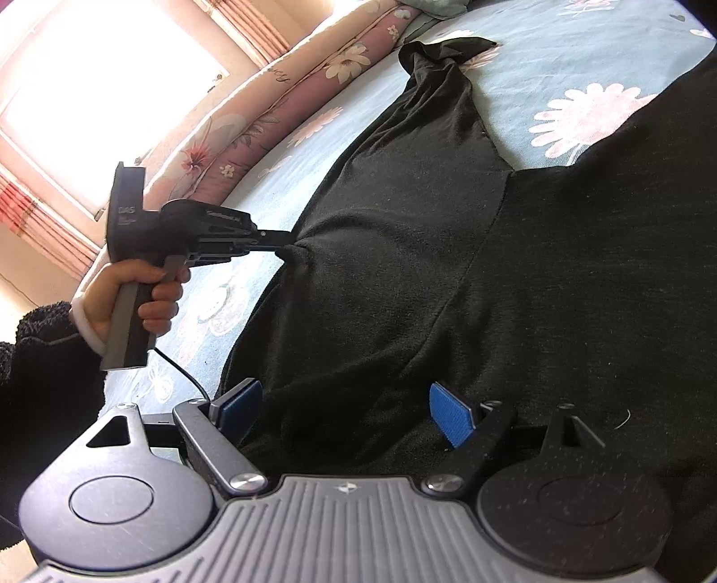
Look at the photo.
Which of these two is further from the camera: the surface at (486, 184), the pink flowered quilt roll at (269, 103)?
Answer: Farther: the pink flowered quilt roll at (269, 103)
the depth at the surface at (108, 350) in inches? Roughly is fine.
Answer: The depth is 8 inches.
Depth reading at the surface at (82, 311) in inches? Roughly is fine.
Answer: 8 inches or so.
